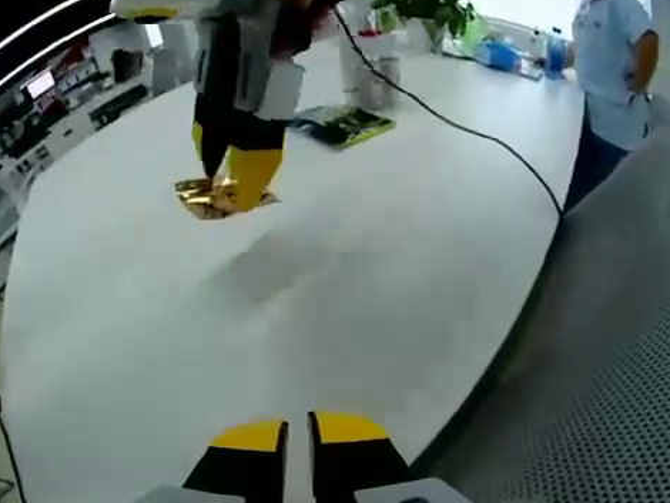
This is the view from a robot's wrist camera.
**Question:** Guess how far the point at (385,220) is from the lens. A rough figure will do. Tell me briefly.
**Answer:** 260 mm.

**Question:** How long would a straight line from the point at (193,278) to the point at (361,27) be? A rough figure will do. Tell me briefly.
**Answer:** That's roughly 424 mm.

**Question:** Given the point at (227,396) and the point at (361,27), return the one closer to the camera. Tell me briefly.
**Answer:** Going with the point at (227,396).

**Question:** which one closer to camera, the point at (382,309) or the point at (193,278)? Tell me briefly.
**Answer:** The point at (382,309) is closest.

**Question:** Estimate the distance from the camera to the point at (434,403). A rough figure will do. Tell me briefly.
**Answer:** The depth is 152 mm.

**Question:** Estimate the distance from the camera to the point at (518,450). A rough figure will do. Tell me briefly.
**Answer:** About 124 mm.

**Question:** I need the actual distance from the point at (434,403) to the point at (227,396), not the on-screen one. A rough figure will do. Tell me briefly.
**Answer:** Close to 125 mm.

